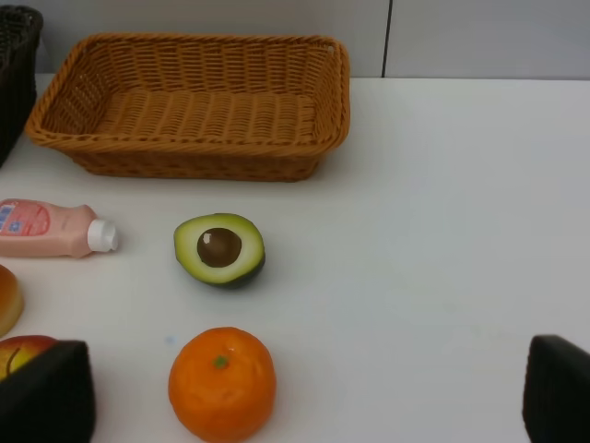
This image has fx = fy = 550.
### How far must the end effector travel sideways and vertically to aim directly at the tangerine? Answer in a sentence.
Before approaching the tangerine, the arm must first move 4.9 cm to the left and 15.1 cm down.

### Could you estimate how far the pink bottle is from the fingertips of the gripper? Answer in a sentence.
The Euclidean distance from the gripper fingertips to the pink bottle is 41.6 cm.

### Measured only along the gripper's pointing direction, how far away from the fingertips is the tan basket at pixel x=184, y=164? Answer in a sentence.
Counting only the direction the gripper points, the tan basket is ahead of the jaw tips by 40.4 cm.

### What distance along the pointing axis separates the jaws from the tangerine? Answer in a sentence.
Measured along the approach axis, the fingertips are short of the tangerine by 18.7 cm.

